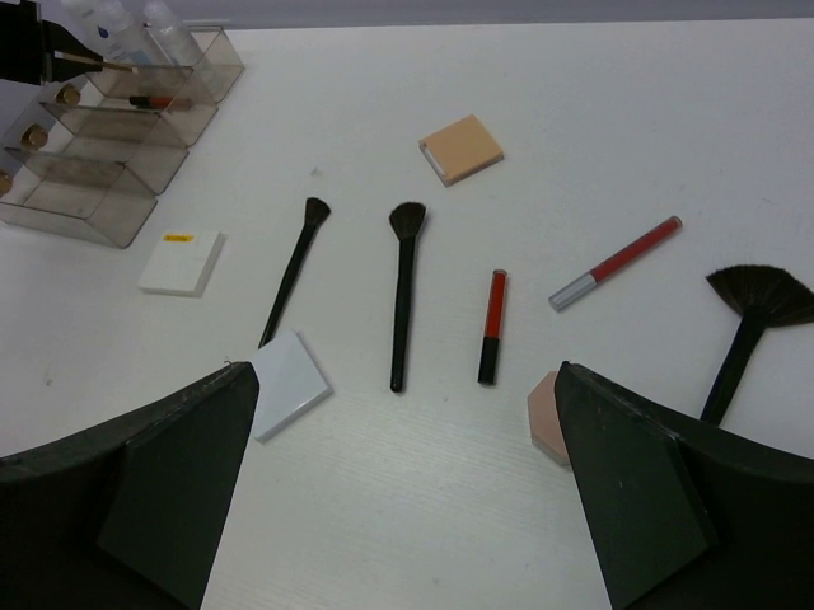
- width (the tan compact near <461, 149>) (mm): 69
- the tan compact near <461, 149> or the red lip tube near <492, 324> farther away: tan compact
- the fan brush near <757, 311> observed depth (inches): 14.6
